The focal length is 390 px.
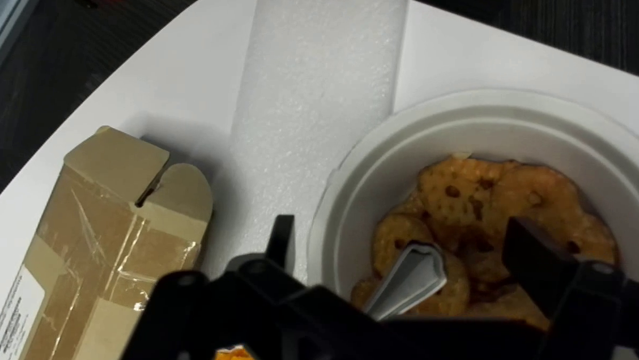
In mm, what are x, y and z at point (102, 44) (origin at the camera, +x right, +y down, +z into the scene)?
(-910, -569, 1660)

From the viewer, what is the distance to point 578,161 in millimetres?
169

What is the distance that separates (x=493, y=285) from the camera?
183mm

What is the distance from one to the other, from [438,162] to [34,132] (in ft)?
6.660

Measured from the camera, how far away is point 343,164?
0.194 m

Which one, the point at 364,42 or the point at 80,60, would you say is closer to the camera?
the point at 364,42

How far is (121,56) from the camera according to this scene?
1.593m

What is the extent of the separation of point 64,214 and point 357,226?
0.210 meters

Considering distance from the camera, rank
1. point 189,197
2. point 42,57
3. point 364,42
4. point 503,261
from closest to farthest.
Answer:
point 503,261 → point 189,197 → point 364,42 → point 42,57

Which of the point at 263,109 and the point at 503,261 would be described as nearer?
the point at 503,261

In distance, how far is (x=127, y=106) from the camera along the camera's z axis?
1.152 feet

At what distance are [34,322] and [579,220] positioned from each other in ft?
1.077

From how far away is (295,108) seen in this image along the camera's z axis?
0.268 metres

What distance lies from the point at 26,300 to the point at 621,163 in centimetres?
35.8

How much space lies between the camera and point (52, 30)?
183.1 centimetres

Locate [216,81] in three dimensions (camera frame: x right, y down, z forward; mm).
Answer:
(-81, -78, 311)

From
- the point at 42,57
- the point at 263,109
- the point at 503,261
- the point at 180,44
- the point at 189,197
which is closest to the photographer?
the point at 503,261

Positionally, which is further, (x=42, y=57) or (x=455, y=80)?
(x=42, y=57)

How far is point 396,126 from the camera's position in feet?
0.617

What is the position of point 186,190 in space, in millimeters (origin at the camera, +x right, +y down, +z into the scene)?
(-80, 7, 239)

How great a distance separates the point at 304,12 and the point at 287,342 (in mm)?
245

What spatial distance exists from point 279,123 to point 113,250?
0.130 meters

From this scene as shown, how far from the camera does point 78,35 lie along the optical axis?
1.742 m
